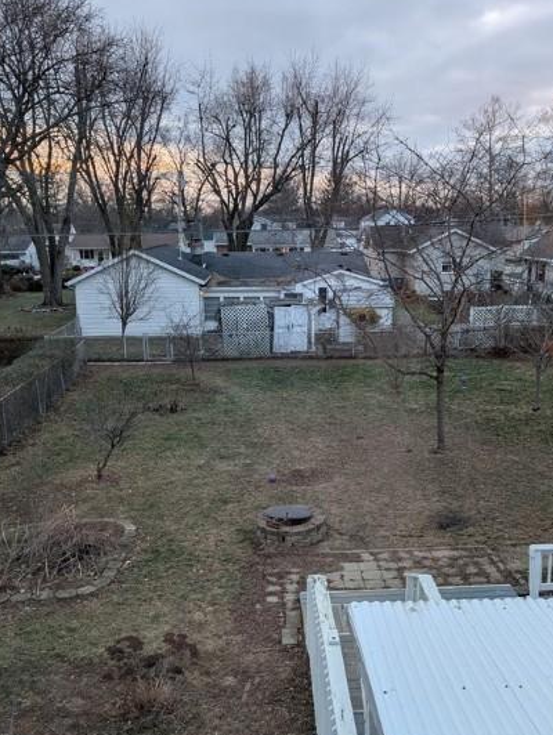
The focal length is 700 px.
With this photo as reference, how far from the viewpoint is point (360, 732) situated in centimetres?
435

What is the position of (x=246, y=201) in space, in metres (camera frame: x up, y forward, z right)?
(10.49, 44.40, -1.85)

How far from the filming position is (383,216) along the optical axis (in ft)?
133

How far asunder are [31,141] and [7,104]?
5.21ft

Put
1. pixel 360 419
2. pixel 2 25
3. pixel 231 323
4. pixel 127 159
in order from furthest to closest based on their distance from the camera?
1. pixel 127 159
2. pixel 2 25
3. pixel 231 323
4. pixel 360 419

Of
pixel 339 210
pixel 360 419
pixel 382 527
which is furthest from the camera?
pixel 339 210

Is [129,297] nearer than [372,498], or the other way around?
[372,498]

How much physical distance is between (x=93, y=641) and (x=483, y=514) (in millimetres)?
5164

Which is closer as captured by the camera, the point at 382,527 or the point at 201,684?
the point at 201,684

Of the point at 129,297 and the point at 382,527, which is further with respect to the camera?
the point at 129,297

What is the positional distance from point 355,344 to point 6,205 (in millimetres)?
21941

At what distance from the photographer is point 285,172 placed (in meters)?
43.2

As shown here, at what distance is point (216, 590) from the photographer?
726 cm

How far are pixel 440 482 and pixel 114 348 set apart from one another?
50.4ft

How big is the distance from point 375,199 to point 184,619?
1417cm

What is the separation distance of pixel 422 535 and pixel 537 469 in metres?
3.31

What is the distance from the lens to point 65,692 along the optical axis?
5620 millimetres

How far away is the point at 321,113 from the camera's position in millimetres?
42844

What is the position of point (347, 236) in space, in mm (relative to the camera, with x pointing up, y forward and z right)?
(8057, 43252, 4413)

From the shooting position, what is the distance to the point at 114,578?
7555 millimetres

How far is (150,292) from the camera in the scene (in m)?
24.3

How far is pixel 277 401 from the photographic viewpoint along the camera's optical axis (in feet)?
52.7

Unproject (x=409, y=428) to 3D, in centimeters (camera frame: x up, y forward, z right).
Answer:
(-120, 1350, 259)
